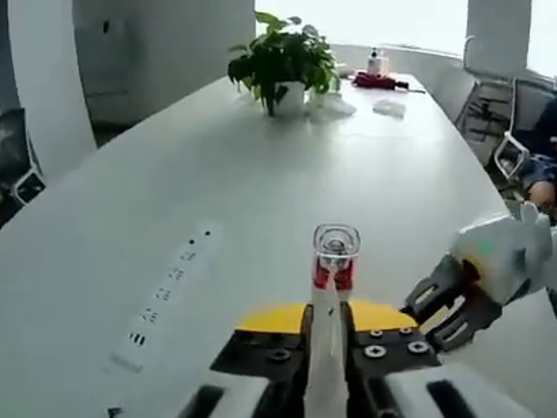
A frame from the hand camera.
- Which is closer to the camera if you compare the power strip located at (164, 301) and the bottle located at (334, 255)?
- The bottle is the nearer one.
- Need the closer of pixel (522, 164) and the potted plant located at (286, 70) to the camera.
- The potted plant located at (286, 70), by the look of it.
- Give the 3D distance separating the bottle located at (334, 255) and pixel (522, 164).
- They're about 152 centimeters apart.
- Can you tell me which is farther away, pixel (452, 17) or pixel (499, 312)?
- It would be pixel (452, 17).
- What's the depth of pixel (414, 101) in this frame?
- Around 111 centimeters.
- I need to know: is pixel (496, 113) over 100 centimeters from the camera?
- yes
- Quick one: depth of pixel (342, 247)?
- 24 centimeters from the camera.
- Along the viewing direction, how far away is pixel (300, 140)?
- Somewhere near 79 centimeters.
